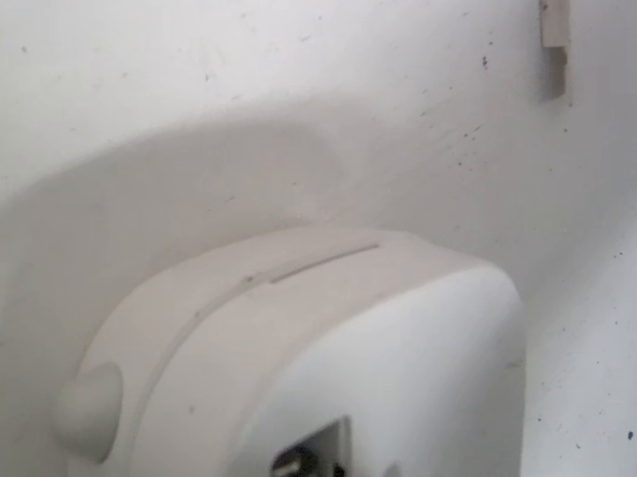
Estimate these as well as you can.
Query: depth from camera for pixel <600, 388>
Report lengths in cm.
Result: The depth is 30.5 centimetres.
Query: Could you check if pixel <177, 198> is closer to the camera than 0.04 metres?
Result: no
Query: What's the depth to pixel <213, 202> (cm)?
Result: I'd estimate 10.9 centimetres.
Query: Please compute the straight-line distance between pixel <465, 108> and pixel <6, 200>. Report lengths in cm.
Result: ~13.2 centimetres
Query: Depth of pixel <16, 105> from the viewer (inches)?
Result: That's 3.0 inches.
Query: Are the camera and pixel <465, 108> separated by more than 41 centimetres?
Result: no
